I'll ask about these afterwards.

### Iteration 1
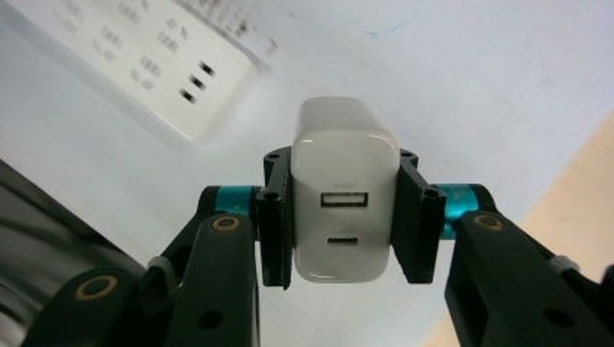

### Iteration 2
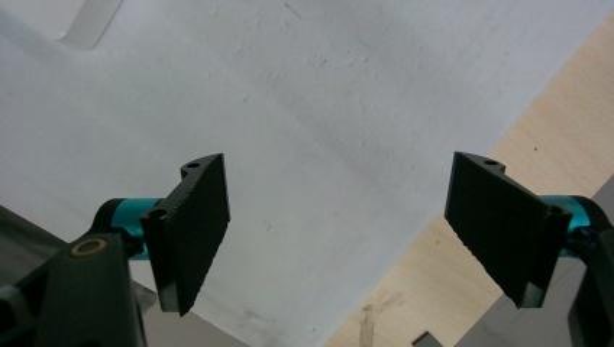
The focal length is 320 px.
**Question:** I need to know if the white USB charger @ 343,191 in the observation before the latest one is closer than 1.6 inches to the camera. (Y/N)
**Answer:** N

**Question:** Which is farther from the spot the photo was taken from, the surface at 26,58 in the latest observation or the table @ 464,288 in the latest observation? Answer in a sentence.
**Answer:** Between the table @ 464,288 in the latest observation and the surface at 26,58 in the latest observation, the one that lies farther from the camera is the table @ 464,288 in the latest observation.

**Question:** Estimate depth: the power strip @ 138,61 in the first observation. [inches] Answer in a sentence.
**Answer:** The power strip @ 138,61 in the first observation has a depth from the camera of 10.3 inches.

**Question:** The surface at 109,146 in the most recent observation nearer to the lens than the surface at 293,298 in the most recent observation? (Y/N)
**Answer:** Y

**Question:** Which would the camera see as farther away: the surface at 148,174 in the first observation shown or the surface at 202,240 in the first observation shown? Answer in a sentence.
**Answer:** Of the surface at 148,174 in the first observation shown and the surface at 202,240 in the first observation shown, the more distant from the viewpoint is the surface at 148,174 in the first observation shown.

